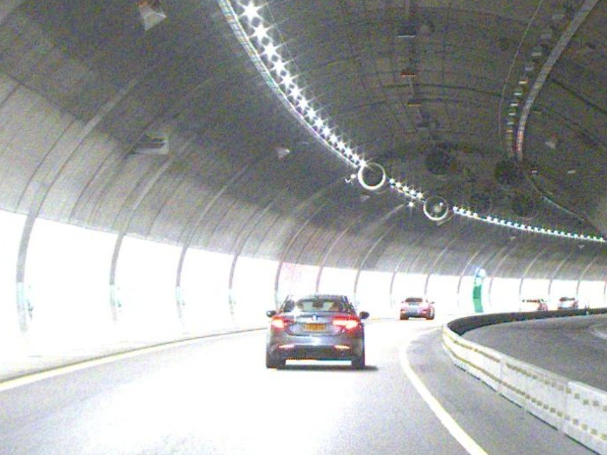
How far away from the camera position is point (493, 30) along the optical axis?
251ft

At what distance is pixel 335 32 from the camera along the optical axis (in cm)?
7446

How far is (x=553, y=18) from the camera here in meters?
70.9

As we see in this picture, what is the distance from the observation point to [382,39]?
79.6 meters

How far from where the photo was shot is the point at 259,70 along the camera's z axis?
2994 inches

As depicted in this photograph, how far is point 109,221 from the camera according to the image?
244 feet

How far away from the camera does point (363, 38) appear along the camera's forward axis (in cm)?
7838

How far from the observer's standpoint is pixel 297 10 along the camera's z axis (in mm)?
67071

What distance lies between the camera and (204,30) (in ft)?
201
